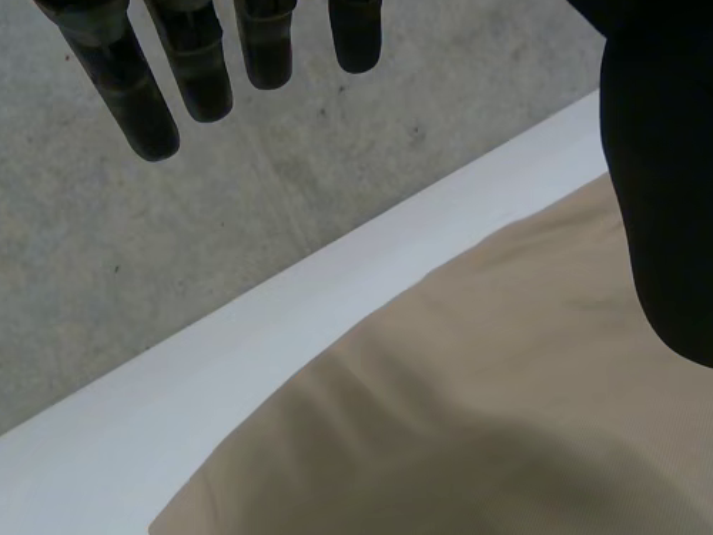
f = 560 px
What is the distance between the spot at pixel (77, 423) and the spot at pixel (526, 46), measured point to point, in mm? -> Roughly 758 mm.
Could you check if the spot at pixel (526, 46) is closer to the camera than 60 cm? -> no
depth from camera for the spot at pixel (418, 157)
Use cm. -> 77.7 cm, roughly.
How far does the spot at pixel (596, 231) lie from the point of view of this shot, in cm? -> Its depth is about 40.8 cm.
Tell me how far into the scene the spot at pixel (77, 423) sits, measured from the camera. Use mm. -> Around 541 mm.
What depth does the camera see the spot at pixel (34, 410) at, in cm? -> 63.2 cm from the camera.
